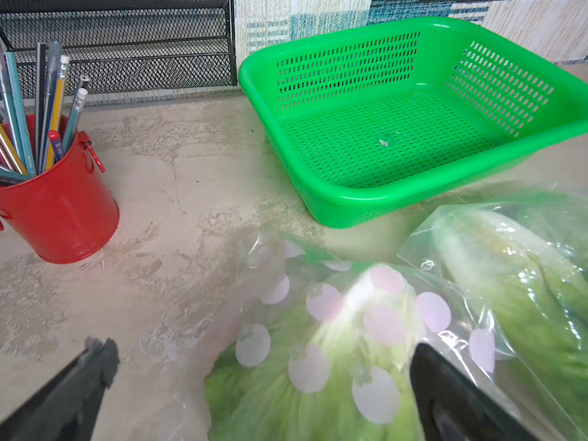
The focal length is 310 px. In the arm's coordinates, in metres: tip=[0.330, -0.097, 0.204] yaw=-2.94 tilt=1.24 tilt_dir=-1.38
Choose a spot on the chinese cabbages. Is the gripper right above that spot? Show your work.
Chinese cabbages: pixel (311, 385)
Going straight down, the gripper lands at: (260, 419)
Gap right in the picture ≈ 0.029 m
Gap up in the picture ≈ 0.013 m
Picture right, in the arm's axes = (cos(yaw), sin(yaw)) = (cos(-2.94), sin(-2.94)) = (-0.980, -0.200)
Picture up, in the arm's axes = (-sin(yaw), cos(yaw)) = (0.200, -0.980)
Move = gap right * picture right + gap up * picture up = 0.029 * (-0.980, -0.200) + 0.013 * (0.200, -0.980) = (-0.026, -0.019) m
Goal = tip + move = (0.330, -0.097) + (-0.026, -0.019) = (0.304, -0.116) m
Length of the move = sqrt((-0.026)^2 + (-0.019)^2) = 0.032 m
Lined up (within 0.02 m)? 0.032 >= 0.02, so no
